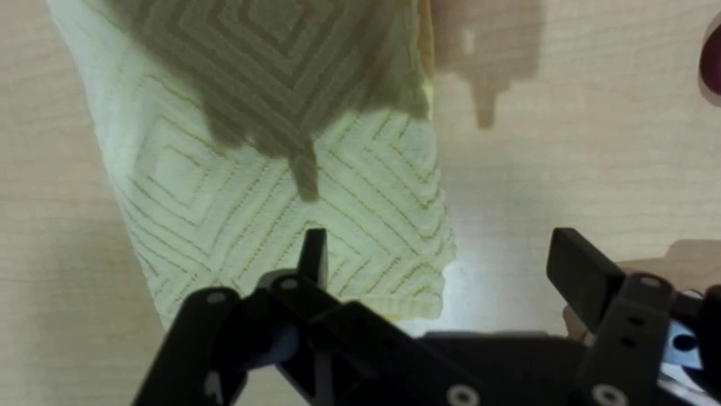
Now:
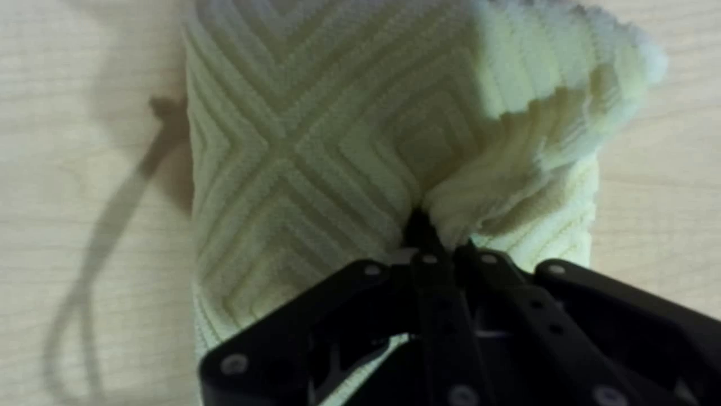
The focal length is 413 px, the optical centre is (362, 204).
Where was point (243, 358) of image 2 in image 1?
on the gripper
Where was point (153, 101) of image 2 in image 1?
out of view
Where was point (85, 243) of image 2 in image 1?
out of view
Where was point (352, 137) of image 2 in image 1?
out of view
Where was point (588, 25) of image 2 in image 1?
out of view
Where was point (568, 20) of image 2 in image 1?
out of view
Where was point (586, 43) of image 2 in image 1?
out of view
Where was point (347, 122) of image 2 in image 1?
out of view
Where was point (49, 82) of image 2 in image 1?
out of view
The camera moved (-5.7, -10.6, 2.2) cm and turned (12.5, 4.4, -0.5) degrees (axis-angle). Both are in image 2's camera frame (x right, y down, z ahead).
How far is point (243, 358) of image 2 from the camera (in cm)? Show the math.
Match in image 1: it moves with the camera, so can't triangulate
Estimated depth ≈ 8.7 cm
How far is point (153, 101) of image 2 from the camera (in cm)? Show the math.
Match in image 1: out of view, so can't triangulate
Estimated depth ≈ 17.5 cm
